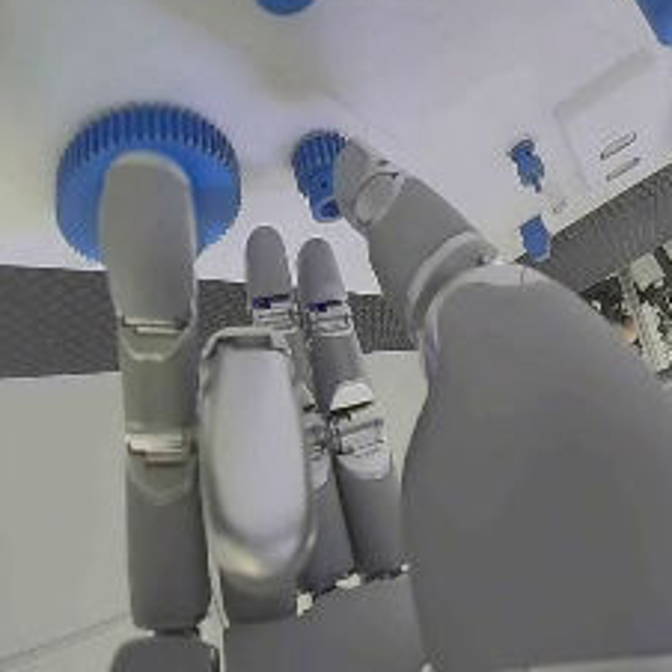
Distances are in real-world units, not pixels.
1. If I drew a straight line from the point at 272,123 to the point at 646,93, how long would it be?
184 millimetres
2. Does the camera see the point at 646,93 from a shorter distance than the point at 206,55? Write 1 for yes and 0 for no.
0
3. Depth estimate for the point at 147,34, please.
87 millimetres
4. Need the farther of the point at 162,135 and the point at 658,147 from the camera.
The point at 658,147
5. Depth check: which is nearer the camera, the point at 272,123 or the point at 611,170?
The point at 272,123
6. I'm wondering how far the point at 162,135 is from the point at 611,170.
257 millimetres
